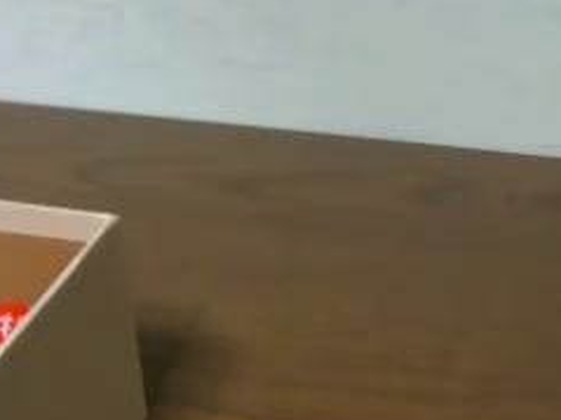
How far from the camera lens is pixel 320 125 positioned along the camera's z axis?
2.043 feet

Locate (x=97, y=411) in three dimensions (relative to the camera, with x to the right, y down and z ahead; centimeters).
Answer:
(-6.9, 7.8, 30.6)

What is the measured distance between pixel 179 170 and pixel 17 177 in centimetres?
11.1

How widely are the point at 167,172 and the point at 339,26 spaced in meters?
0.17

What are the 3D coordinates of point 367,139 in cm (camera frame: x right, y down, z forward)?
(7.3, -5.7, 62.5)

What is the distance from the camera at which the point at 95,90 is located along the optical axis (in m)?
0.66

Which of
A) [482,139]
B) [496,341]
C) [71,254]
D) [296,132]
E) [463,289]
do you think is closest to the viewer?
[71,254]

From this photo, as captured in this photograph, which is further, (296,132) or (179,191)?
(296,132)

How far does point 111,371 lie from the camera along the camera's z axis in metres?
0.32

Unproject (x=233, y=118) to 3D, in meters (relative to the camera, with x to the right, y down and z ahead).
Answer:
(-0.034, -0.073, 0.639)

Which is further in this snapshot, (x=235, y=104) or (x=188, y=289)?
(x=235, y=104)

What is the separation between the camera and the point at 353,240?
1.602ft

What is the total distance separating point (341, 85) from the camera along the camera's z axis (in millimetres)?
603

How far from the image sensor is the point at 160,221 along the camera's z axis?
517mm

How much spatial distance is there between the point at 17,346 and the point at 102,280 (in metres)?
0.06

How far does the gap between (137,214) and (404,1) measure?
0.798 feet

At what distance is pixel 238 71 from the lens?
0.62 metres

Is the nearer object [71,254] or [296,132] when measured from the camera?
[71,254]

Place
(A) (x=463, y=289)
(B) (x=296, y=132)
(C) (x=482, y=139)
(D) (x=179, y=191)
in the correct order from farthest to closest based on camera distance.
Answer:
(B) (x=296, y=132), (C) (x=482, y=139), (D) (x=179, y=191), (A) (x=463, y=289)

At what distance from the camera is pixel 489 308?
0.42 meters

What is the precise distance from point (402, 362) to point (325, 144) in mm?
275

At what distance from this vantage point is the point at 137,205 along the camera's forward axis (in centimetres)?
53.8

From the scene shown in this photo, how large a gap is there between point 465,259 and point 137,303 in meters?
0.20
